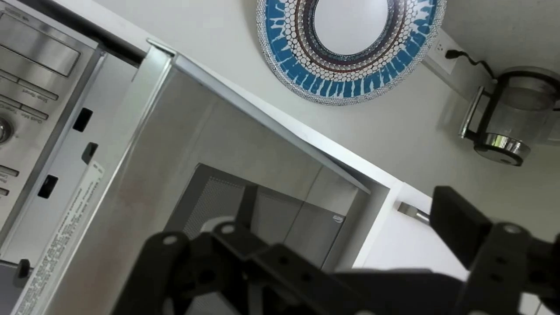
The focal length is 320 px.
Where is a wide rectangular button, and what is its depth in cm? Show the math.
Pixel: (29, 43)
Opposite edges: (28, 58), (41, 32)
Size in pixels = sqrt((41 - 28)^2 + (58 - 32)^2) = 29 px
Actual size ≈ 2.7 cm
Distance from the camera = focal length * actual size / size in pixels = 320 * 2.7 / 29 = 29.8 cm
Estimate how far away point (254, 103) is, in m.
0.369
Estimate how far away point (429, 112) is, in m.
1.017
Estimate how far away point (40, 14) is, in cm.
30.3
